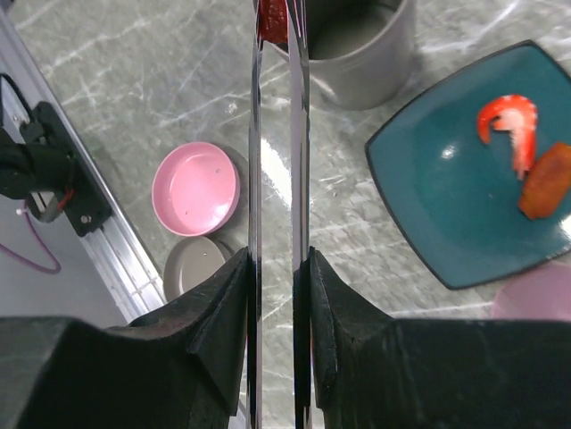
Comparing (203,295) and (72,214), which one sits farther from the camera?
(72,214)

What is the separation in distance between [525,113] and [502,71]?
4.2 centimetres

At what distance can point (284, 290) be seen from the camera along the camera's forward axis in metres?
0.416

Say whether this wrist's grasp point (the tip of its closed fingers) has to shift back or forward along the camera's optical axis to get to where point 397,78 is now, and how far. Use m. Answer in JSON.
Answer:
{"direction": "forward", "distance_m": 0.169}

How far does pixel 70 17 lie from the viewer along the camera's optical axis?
0.485 metres

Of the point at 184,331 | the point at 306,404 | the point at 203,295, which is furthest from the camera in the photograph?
the point at 306,404

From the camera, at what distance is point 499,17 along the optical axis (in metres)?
0.321

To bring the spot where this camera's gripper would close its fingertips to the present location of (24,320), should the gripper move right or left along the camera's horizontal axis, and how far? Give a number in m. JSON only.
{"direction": "left", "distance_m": 0.021}

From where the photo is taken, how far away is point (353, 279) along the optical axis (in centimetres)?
38.7

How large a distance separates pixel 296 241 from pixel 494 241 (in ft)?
0.908

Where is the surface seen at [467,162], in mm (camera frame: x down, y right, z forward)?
(-47, 164, 328)

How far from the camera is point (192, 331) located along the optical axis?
68 millimetres

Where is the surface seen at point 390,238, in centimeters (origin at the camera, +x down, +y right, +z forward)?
(2.7, 10.4, 37.1)

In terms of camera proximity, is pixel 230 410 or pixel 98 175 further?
pixel 98 175

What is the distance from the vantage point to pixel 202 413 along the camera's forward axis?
74mm

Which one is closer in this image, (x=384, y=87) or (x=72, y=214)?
(x=384, y=87)

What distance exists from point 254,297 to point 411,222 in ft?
0.829

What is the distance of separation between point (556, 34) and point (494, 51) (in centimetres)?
4.8

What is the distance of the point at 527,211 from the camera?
1.015ft

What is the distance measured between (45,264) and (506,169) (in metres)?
0.637

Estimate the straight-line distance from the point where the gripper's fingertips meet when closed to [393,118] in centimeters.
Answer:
24.1

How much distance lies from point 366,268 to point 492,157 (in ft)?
0.539

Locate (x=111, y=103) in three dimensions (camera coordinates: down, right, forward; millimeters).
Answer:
(-149, -247, 475)

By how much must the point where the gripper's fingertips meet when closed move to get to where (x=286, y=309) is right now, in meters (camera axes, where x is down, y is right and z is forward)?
(0.097, -0.001, 0.268)

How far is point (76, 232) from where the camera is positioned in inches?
20.34

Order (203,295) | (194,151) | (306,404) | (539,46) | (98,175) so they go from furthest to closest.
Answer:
(98,175) → (194,151) → (539,46) → (306,404) → (203,295)

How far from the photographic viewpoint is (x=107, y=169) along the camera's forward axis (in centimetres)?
48.7
